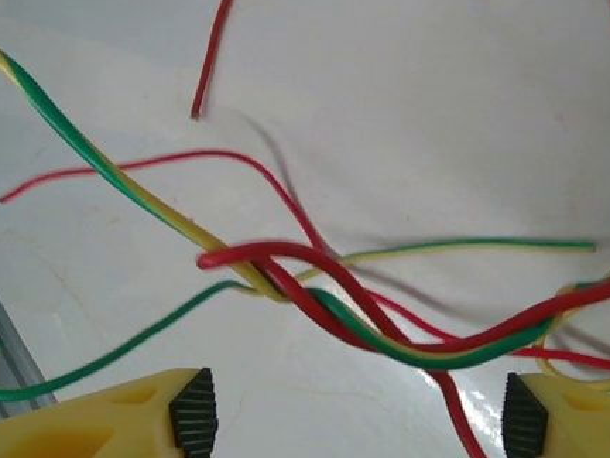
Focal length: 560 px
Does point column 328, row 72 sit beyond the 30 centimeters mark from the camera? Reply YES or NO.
NO.
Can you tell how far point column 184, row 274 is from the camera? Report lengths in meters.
Roughly 0.253 meters.
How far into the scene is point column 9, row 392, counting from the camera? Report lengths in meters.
0.347 meters.
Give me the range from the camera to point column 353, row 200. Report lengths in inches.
The camera is 7.7 inches from point column 353, row 200.
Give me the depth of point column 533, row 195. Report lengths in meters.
It's 0.157 meters away.
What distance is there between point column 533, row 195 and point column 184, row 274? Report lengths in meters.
It's about 0.157 meters.
